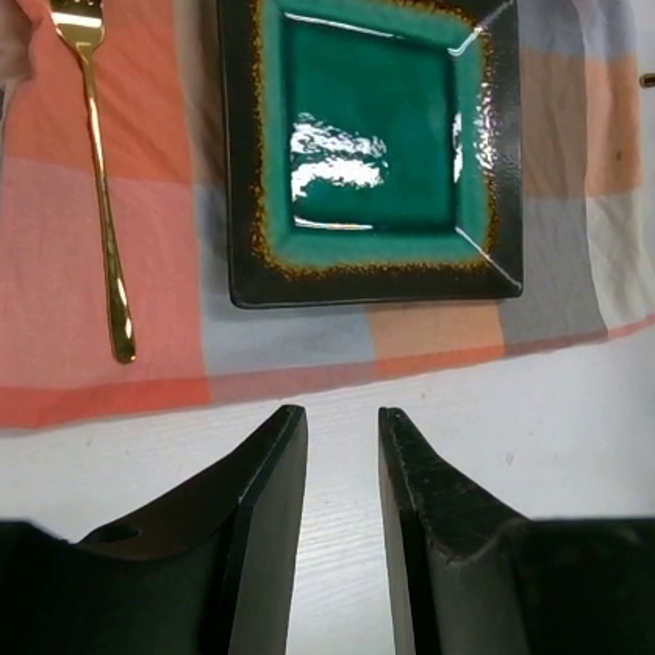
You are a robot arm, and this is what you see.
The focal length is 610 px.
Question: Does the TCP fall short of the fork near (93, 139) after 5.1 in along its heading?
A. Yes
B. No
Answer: A

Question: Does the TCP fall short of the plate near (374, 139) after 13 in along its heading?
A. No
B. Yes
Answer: A

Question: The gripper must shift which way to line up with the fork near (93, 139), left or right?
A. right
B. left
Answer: B

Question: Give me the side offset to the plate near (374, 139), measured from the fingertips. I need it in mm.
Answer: 14 mm to the right

